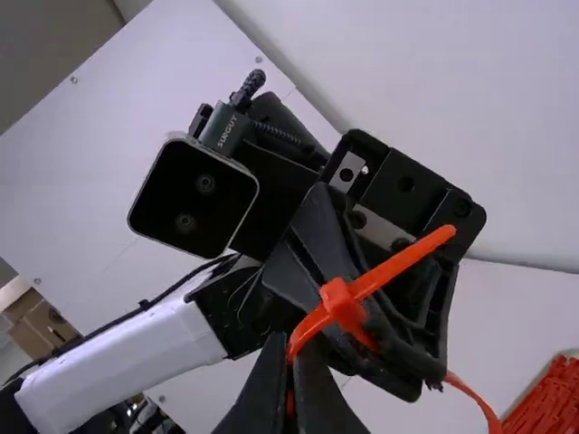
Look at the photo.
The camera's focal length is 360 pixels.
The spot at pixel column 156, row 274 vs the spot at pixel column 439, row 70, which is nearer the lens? The spot at pixel column 439, row 70.
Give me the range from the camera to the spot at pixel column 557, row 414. About 0.424 m.
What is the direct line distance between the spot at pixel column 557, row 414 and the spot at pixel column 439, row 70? About 0.478 m.
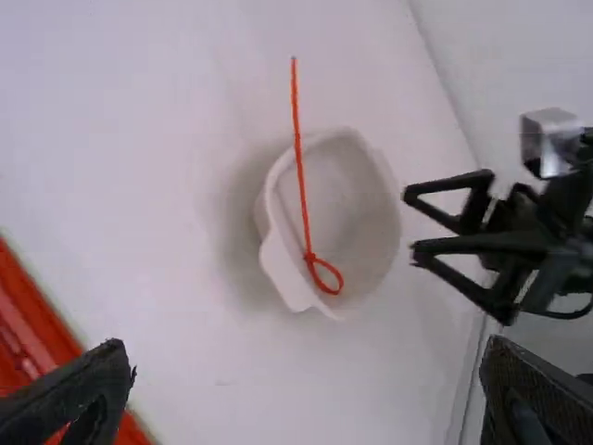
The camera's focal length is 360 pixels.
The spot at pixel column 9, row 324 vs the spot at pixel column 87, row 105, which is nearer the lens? The spot at pixel column 9, row 324.
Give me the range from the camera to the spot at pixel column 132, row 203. About 0.228 m.
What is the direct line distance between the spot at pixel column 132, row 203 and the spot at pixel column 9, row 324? About 0.093 m.
